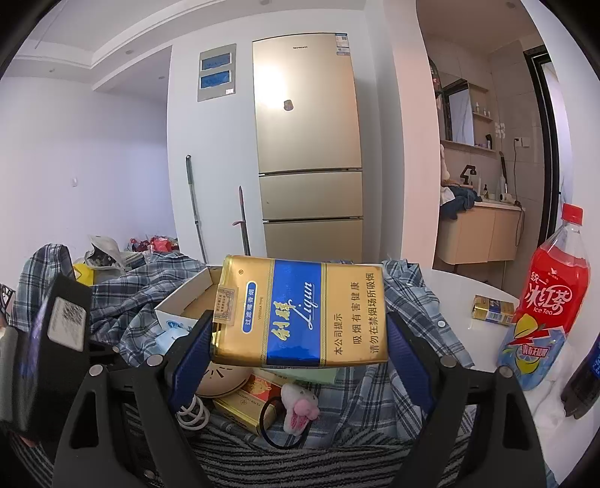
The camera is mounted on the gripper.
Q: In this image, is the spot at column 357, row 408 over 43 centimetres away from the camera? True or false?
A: False
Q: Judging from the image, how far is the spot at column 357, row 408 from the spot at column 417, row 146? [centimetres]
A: 129.3 centimetres
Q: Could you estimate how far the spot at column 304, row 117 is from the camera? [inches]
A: 39.8 inches
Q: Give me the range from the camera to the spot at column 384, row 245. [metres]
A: 1.609 metres
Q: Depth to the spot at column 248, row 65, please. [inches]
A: 52.0 inches
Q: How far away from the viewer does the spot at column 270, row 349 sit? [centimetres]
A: 9.5 centimetres
